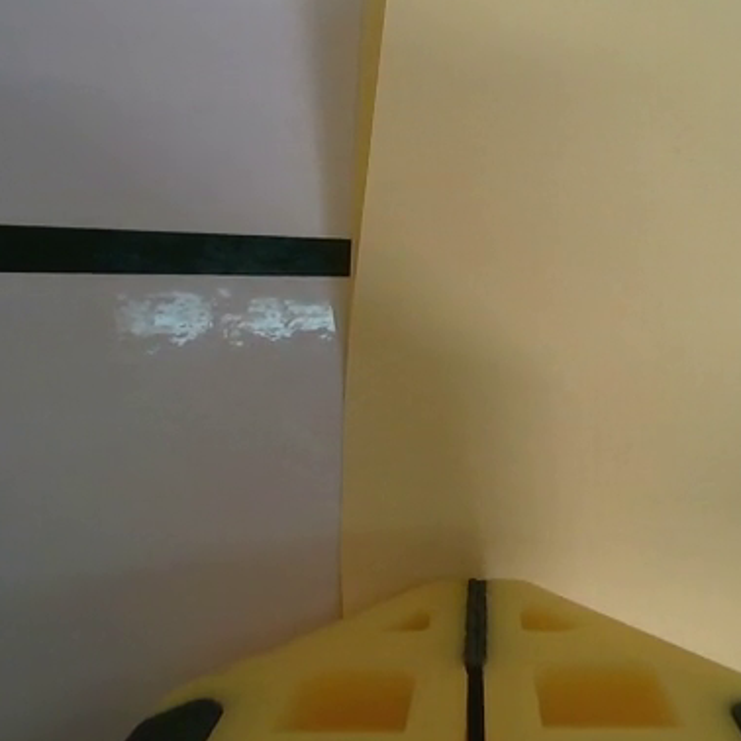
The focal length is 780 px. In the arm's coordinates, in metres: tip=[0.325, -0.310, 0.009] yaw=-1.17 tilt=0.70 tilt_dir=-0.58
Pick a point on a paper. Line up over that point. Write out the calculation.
Paper: at (645, 320)
Spot straight below the gripper: (463, 608)
Gap right in the picture ≈ 0.022 m
Gap up in the picture ≈ 0.035 m
Picture right, in the arm's axes = (cos(yaw), sin(yaw)) = (cos(-1.17), sin(-1.17)) = (0.390, -0.921)
Picture up, in the arm's axes = (-sin(yaw), cos(yaw)) = (0.921, 0.390)
Move = gap right × picture right + gap up × picture up = 0.022 × (0.390, -0.921) + 0.035 × (0.921, 0.390) = (0.041, -0.007) m
Goal = tip + move = (0.325, -0.310) + (0.041, -0.007) = (0.366, -0.317) m
Distance to move = √(0.041² + (-0.007)²) = 0.042 m
Already lined up (within 0.02 m)? 0.042 ≥ 0.02, so no
